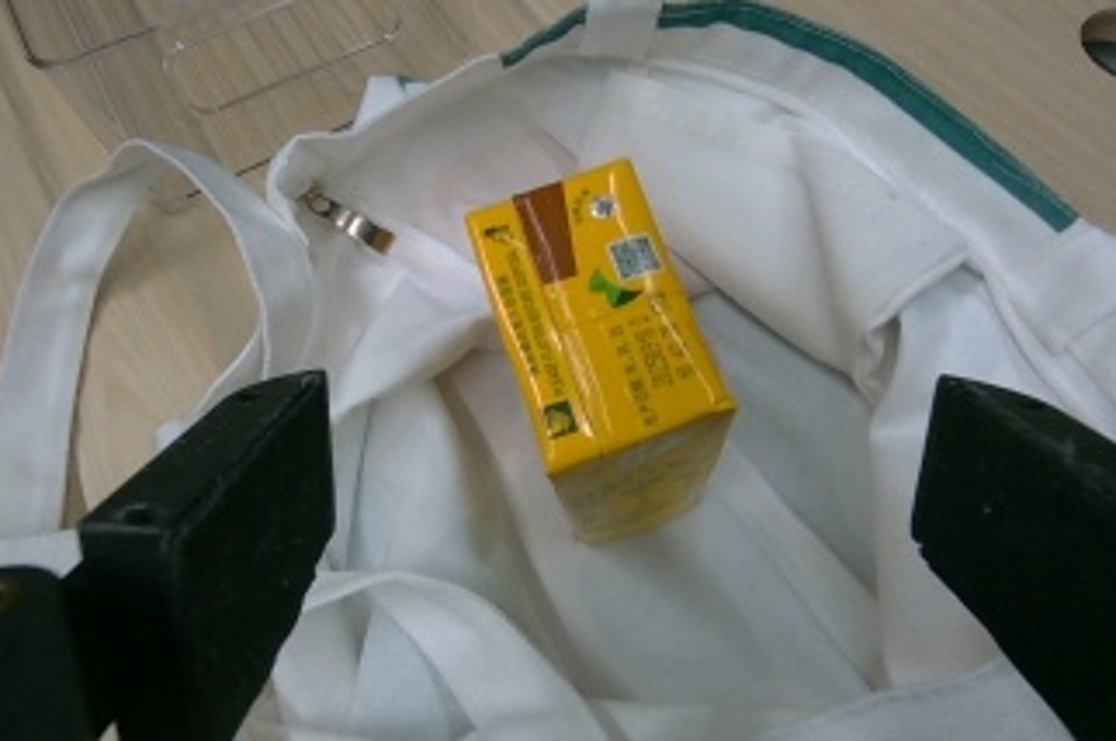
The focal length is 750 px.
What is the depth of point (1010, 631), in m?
0.079
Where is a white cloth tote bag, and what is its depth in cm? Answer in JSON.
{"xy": [753, 638], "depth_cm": 22.9}
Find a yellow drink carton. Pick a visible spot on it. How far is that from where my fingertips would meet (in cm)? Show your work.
Where the fingertips would meet: at (609, 411), depth ≈ 11.2 cm
Yellow drink carton: at (629, 403), depth ≈ 14.9 cm
Ahead = object depth − fingertip depth = 14.9 − 11.2 = 3.7 cm
Right of the fingertips ≈ 0.7 cm
Down from the fingertips ≈ 0.1 cm
Distance = √(ahead² + right² + down²) = √(3.7² + 0.7² + 0.1²) = 3.8 cm
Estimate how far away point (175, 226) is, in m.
0.300
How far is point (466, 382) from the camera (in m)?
0.267
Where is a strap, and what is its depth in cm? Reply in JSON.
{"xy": [29, 441], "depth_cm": 25.3}
